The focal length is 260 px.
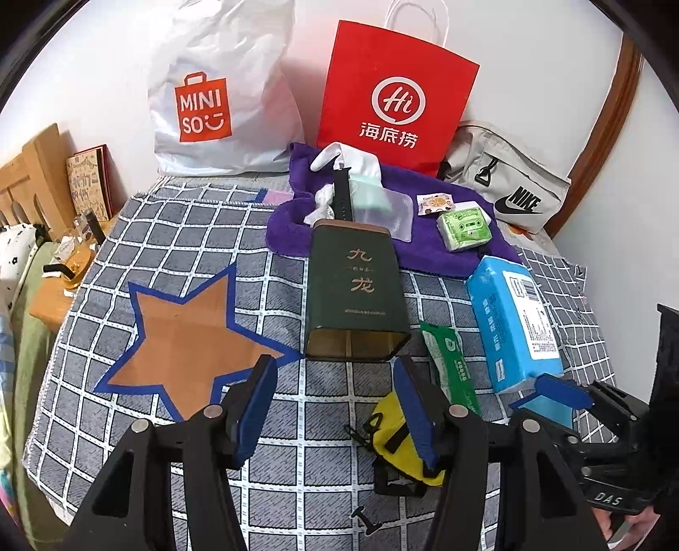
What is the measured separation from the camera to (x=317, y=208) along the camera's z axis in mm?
318

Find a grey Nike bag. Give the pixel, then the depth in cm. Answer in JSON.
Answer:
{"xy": [509, 187], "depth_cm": 39.9}

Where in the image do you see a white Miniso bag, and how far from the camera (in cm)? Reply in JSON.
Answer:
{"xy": [212, 98], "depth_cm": 23.1}

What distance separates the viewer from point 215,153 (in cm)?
30.9

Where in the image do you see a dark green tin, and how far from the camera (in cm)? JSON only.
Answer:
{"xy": [354, 288], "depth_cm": 20.3}

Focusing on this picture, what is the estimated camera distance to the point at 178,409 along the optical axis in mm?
173

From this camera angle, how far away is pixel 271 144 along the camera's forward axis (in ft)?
1.087

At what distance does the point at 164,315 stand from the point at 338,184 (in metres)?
0.275

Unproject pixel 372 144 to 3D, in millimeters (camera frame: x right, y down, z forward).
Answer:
(62, -252, 382)

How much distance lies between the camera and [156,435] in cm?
6.2

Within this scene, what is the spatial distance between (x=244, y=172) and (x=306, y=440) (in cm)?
38.8

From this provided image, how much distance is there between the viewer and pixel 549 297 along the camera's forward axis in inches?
14.17

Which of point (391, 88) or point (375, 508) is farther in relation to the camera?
point (391, 88)

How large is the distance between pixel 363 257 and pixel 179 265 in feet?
0.668

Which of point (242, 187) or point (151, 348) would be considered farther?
point (242, 187)

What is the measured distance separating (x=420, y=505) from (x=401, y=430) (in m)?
0.081

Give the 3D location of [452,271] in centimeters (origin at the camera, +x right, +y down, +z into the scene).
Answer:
(14.7, -2.9, 30.3)

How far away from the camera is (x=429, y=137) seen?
36.2cm

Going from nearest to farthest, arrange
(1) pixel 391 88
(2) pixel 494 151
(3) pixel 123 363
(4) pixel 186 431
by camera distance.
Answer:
(4) pixel 186 431, (3) pixel 123 363, (1) pixel 391 88, (2) pixel 494 151

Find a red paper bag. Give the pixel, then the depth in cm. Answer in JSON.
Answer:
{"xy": [395, 102], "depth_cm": 31.6}

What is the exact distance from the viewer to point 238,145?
30.5 centimetres

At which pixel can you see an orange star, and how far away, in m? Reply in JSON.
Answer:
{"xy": [187, 339], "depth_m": 0.210}
